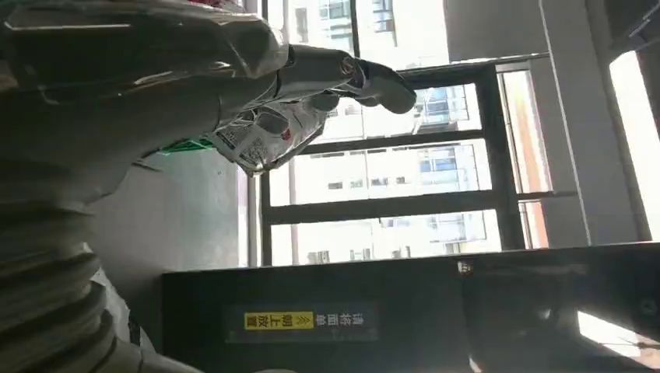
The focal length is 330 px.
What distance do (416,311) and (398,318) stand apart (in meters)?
0.02

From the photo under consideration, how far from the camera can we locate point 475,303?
40.9 centimetres

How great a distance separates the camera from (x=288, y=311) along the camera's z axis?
17.32 inches

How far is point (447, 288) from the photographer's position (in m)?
0.41

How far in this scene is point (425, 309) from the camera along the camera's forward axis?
16.35 inches

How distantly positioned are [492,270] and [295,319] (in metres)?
0.26

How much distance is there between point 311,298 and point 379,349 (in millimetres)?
106

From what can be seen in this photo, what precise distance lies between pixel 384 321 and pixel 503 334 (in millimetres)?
143

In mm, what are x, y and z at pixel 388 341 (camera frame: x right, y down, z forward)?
(66, 192, 416)

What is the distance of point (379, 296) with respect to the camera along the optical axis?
1.394 feet

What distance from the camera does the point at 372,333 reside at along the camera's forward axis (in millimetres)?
420

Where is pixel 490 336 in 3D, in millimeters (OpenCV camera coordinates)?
(188, 181, 402)

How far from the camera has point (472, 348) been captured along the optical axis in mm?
402

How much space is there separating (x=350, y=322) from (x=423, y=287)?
102 mm

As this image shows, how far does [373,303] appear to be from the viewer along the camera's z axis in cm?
42.5

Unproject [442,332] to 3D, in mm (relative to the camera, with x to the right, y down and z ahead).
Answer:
(132, 178, 409)

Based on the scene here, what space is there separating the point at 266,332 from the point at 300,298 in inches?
2.52

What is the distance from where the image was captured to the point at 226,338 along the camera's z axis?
1.482 feet
